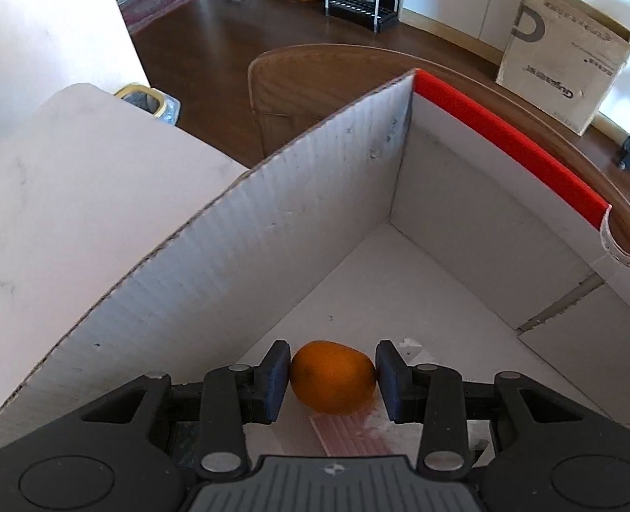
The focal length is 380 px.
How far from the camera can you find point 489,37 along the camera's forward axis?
131.6 centimetres

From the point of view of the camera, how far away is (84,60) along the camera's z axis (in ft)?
2.660

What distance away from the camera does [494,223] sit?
5.61 inches

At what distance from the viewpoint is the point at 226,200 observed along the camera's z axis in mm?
110

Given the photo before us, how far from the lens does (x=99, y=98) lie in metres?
0.293

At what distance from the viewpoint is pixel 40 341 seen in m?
0.198

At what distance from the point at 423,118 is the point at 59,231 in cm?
25.2

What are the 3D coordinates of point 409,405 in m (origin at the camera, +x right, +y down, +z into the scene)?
(0.024, 0.038, 0.090)

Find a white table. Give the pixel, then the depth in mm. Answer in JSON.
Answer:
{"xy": [33, 205], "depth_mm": 246}

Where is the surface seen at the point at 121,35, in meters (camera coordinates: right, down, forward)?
(-0.568, -0.634, 0.860)

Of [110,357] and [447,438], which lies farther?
[110,357]

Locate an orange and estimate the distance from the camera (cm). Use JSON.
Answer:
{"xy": [333, 378], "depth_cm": 11.6}

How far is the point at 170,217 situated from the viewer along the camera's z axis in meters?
0.230

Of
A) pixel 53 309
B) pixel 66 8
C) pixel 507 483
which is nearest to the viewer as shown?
pixel 507 483

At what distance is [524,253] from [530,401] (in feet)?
0.256

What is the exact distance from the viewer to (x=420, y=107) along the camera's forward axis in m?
0.133

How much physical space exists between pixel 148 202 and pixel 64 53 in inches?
35.75

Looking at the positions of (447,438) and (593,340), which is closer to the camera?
(447,438)

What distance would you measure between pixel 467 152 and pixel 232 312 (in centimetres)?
11.1
